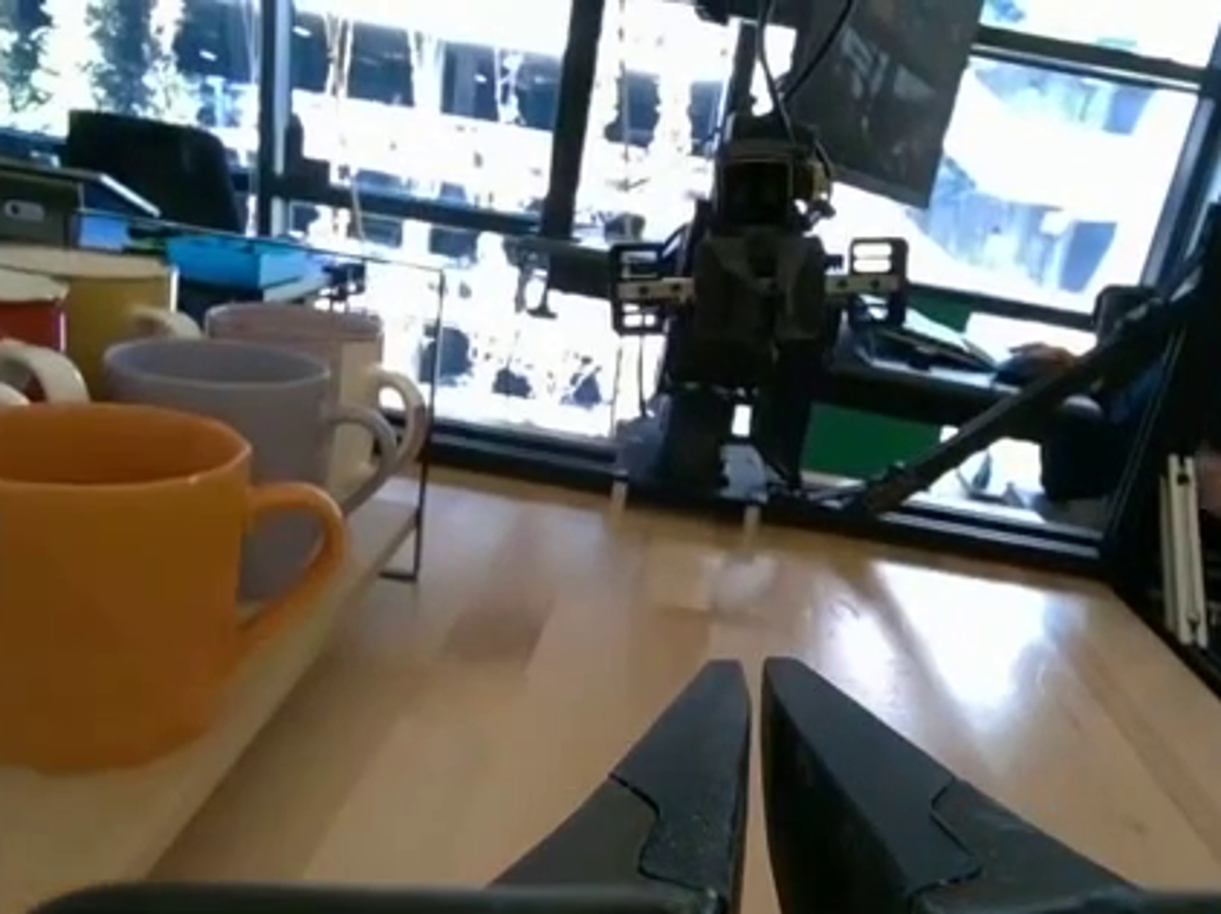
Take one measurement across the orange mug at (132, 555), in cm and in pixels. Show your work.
Actual size ~ 12.1 cm
Edge pixels: (123, 406), (146, 761)
Size in the image = sqrt((146 - 123)**2 + (761 - 406)**2) = 356 px
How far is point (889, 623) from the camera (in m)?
0.62
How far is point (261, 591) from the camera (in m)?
0.40
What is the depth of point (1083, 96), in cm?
305.2
